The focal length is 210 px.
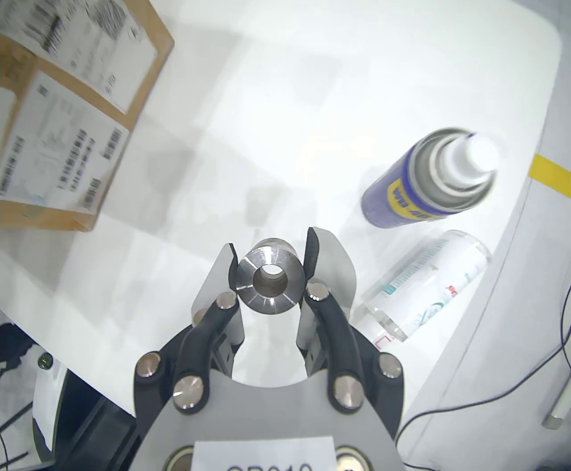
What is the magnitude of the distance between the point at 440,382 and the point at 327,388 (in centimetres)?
93.7

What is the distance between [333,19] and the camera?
0.672 feet

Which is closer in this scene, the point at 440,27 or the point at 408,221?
the point at 408,221

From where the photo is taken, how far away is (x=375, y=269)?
198 mm

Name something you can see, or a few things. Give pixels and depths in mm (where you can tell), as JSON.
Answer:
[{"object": "clear bottle", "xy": [423, 286]}, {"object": "blue spray can", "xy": [423, 187], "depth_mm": 99}, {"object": "steel cylinder", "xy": [270, 281]}]

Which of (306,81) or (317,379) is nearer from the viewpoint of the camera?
(317,379)

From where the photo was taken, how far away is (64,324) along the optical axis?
0.24 metres

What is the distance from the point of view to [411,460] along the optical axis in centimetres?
68.6

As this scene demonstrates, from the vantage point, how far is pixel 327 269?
94 mm

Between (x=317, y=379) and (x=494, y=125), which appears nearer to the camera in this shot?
(x=317, y=379)

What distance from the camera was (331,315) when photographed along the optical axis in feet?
0.24

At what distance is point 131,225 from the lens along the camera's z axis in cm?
23.3

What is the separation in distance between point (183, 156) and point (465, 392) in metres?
1.06

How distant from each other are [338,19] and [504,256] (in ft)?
3.05

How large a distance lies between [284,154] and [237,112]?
0.07m

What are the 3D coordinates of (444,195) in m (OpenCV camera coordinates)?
(0.075, -0.018, 0.095)

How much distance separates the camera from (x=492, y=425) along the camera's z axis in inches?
26.90

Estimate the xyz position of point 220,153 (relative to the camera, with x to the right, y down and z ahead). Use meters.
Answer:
(-0.061, -0.083, 0.221)
